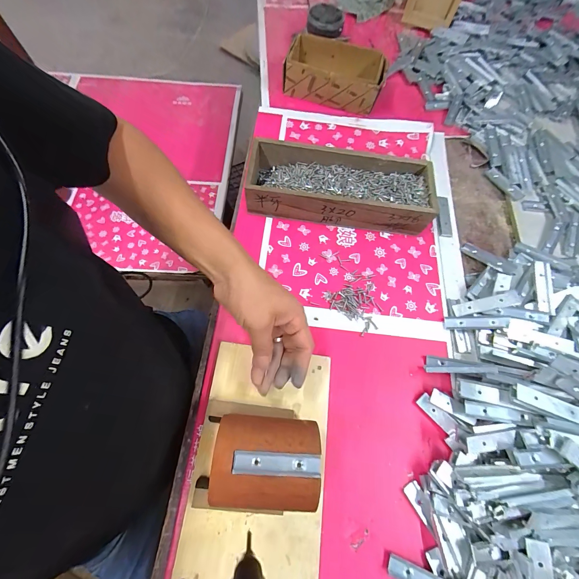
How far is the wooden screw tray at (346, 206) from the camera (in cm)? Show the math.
Edge pixels: (245, 174), (437, 200)
Actual size: about 30.8 cm
Apparent size = sqrt((437 - 245)^2 + (200 - 174)^2) = 194 px
Focal length: about 280 px
Distance from the camera = focal length * actual size / apparent size = 280 * 30.8 / 194 = 44.5 cm
